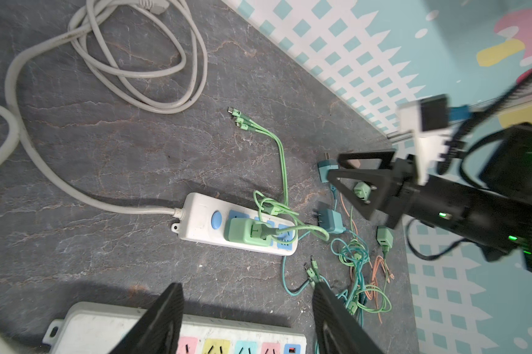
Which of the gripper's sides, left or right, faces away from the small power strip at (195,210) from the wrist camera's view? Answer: right
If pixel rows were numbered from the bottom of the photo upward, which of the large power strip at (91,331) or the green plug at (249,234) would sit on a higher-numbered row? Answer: the green plug
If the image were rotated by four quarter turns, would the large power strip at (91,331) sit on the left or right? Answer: left
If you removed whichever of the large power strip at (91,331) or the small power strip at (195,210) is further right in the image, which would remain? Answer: the large power strip
